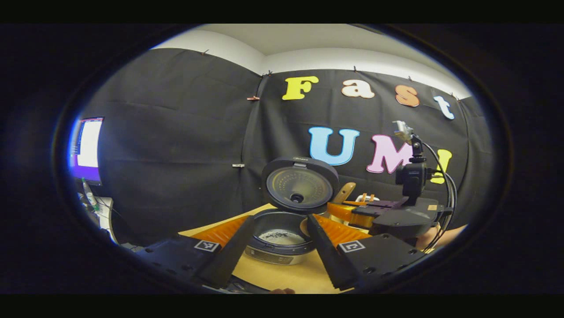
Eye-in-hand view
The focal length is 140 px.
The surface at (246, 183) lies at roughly 135.5 cm from the camera.
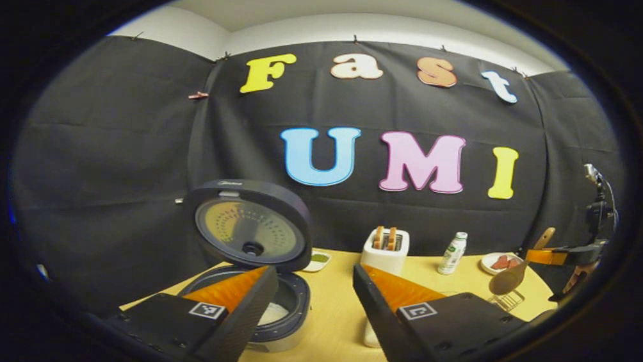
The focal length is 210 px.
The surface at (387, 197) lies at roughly 85.6 cm from the camera.
